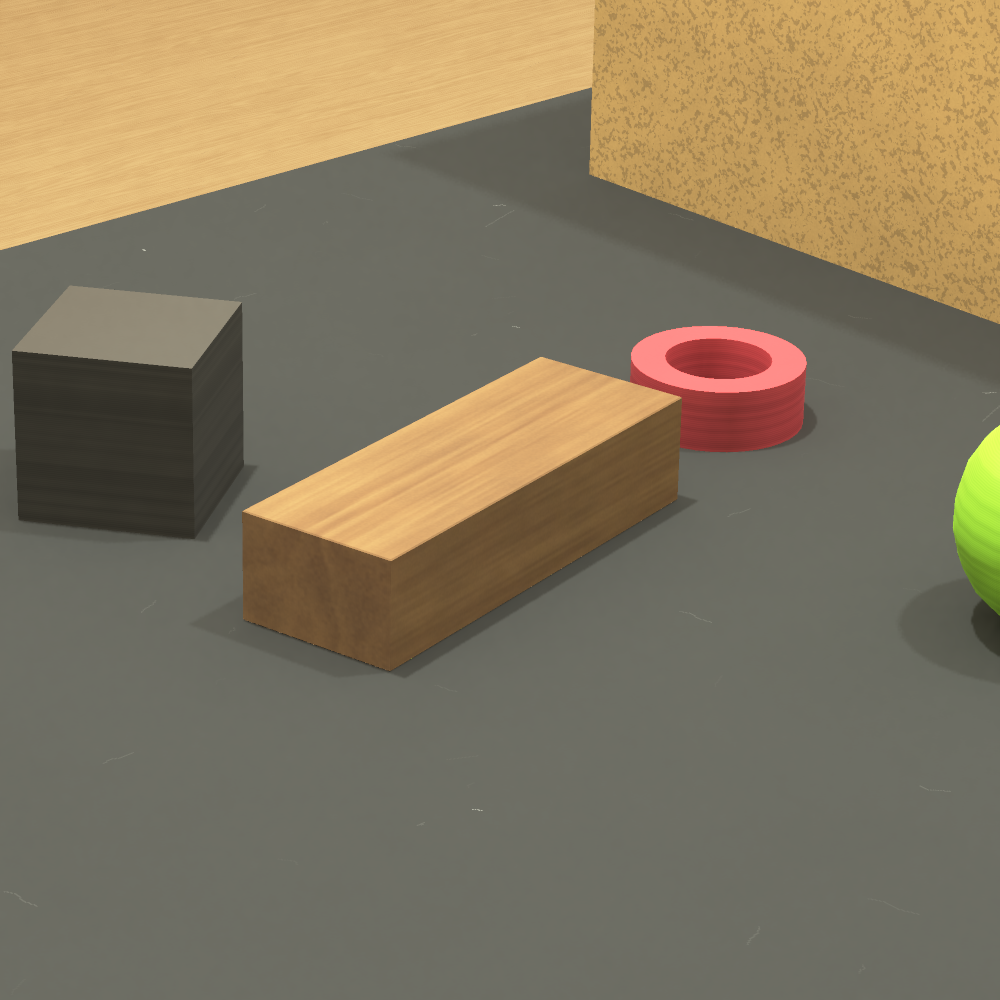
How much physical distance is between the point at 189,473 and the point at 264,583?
0.059 m

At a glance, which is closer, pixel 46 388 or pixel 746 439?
pixel 46 388

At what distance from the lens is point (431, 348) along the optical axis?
3.642 ft

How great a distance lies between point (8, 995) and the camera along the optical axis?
2.516 ft

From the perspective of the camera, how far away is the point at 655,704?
0.896 metres

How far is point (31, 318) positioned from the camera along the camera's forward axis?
1126 mm

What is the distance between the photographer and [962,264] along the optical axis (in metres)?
1.144

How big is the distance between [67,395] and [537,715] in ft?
0.564

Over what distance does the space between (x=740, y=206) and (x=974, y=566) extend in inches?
12.51

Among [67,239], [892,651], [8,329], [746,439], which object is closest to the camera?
[892,651]

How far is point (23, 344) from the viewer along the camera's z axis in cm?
97.1

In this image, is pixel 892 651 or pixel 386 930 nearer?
pixel 386 930

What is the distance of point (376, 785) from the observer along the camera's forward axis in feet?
2.805

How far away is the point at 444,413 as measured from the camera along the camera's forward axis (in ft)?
3.222

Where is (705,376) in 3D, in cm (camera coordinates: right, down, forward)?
(6.2, -3.8, 107.6)

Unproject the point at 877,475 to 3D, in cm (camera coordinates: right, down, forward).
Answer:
(11.0, -0.7, 102.8)

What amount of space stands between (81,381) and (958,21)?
322 millimetres
